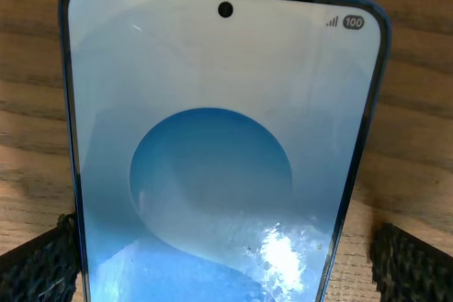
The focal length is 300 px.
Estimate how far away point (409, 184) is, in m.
0.090
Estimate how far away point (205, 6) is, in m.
0.067
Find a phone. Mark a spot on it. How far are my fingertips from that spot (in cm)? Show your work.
Where the fingertips would meet: at (227, 242), depth ≈ 9.5 cm
Phone: at (222, 72), depth ≈ 7.2 cm
Ahead = object depth - fingertip depth = 7.2 - 9.5 = -2.3 cm
Right of the fingertips ≈ -0.1 cm
Down from the fingertips ≈ -4.9 cm
Distance = √(ahead² + right² + down²) = √((-2.3)² + (-0.1)² + (-4.9)²) = 5.4 cm
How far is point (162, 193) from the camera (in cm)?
8.3
